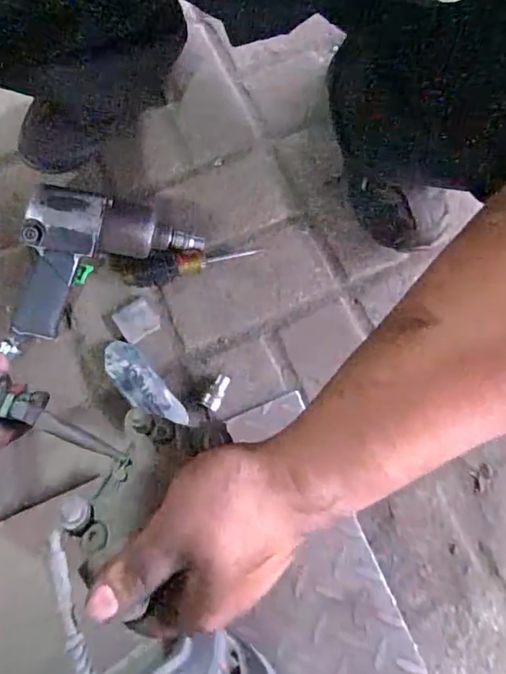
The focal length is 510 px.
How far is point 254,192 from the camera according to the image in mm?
634

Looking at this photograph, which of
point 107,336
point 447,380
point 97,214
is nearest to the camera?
point 447,380

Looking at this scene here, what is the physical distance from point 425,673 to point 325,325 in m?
0.34

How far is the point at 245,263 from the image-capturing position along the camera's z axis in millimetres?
620

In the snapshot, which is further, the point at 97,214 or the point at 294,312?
the point at 294,312

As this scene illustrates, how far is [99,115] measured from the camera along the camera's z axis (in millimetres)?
574

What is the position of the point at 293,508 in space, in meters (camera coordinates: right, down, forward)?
(0.017, 0.076, 0.260)

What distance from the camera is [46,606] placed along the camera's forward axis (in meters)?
0.55

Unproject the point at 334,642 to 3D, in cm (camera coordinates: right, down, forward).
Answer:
(7.4, 29.3, 58.9)

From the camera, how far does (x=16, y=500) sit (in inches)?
22.06

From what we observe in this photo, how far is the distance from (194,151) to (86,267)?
0.690 feet

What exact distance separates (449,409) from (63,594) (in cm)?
20.1

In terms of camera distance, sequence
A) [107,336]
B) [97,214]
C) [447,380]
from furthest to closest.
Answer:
1. [107,336]
2. [97,214]
3. [447,380]

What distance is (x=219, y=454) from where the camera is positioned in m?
0.27

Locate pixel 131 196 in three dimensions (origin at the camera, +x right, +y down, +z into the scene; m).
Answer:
(-0.154, -0.179, 0.611)

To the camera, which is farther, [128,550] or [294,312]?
[294,312]

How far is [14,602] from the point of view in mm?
548

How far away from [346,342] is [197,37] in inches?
17.99

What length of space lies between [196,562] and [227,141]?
526 millimetres

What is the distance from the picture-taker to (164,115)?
0.61m

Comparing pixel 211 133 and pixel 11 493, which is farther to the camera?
pixel 211 133

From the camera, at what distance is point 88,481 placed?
0.58m

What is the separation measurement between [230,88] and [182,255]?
25.1 cm
